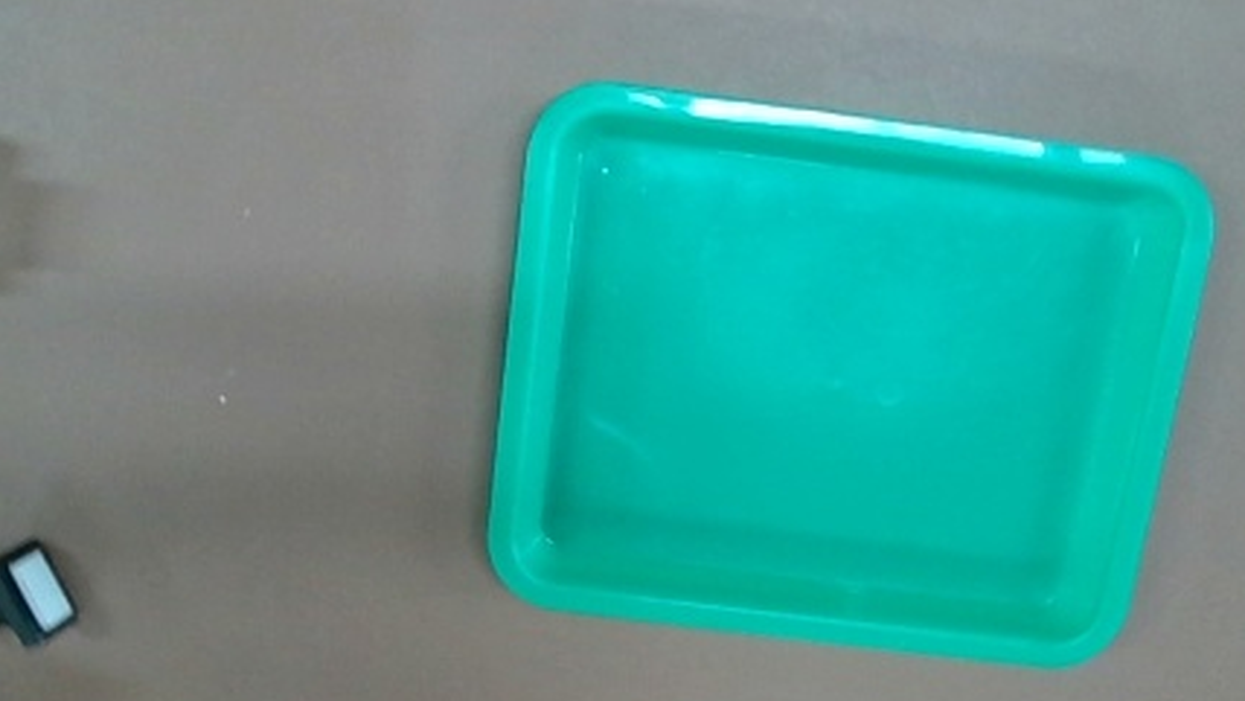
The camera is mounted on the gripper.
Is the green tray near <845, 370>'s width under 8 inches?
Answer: no
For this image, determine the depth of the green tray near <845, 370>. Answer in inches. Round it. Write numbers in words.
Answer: twenty-three inches
